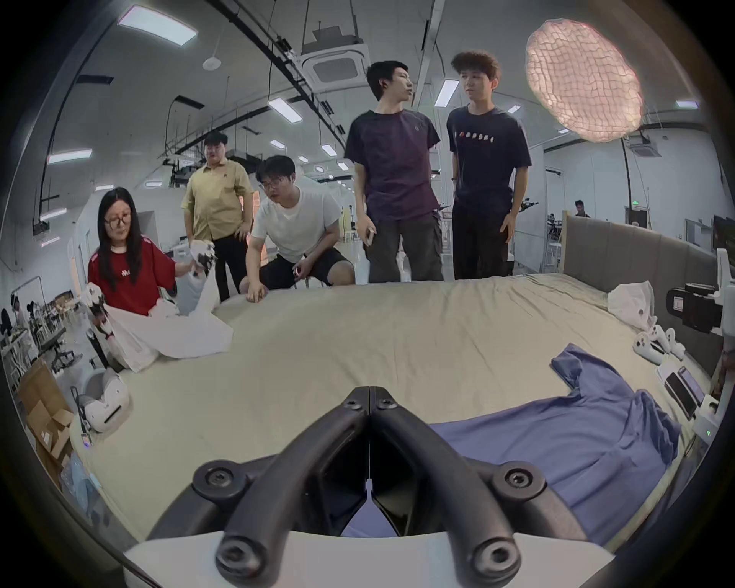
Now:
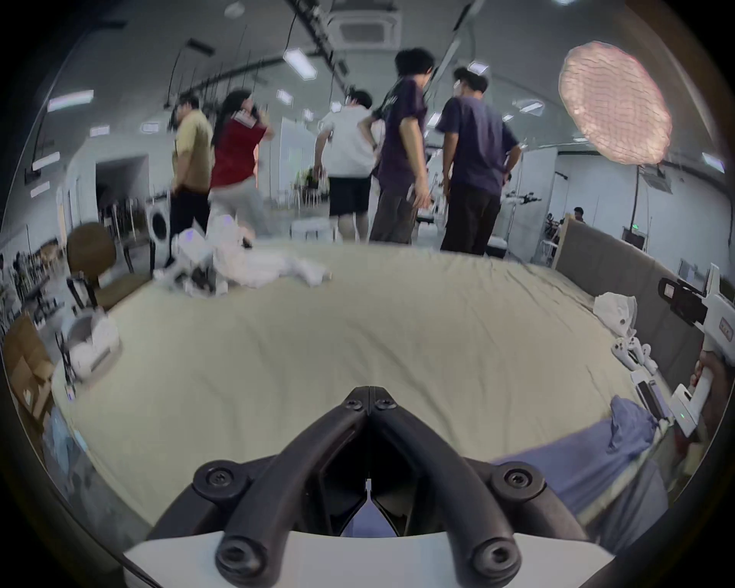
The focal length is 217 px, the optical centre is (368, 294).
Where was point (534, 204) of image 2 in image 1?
[532, 208]
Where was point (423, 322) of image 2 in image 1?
[416, 364]
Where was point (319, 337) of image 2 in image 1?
[308, 391]
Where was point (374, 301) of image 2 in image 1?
[365, 348]
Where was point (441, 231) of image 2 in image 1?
[448, 255]
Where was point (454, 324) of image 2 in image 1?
[449, 361]
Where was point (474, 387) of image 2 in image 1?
[467, 432]
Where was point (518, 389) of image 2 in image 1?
[521, 426]
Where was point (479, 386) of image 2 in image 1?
[473, 429]
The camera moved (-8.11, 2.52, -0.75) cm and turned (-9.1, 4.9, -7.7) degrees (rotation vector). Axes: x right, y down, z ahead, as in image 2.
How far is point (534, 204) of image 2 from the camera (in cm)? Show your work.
In image 1: (532, 208)
Lens distortion: too large to triangulate
Estimated depth ≈ 233.3 cm
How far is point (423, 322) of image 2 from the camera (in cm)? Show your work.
In image 1: (416, 364)
Lens distortion: small
With the camera's turn undone = (416, 364) rotated by (9.1, -4.9, 7.7) degrees = (388, 331)
Shift in x = 388 − 423 = -35 px
Pixels from centre = 388 − 368 = 20 px
Depth = (focal length × move right − pixels from centre × move ahead) ÷ shift = (217 × (-8.11) − 20 × (-0.75)) ÷ (-35) = (-1759.87 − (-15)) ÷ (-35) = -1744.87 ÷ (-35) = 49.9 cm
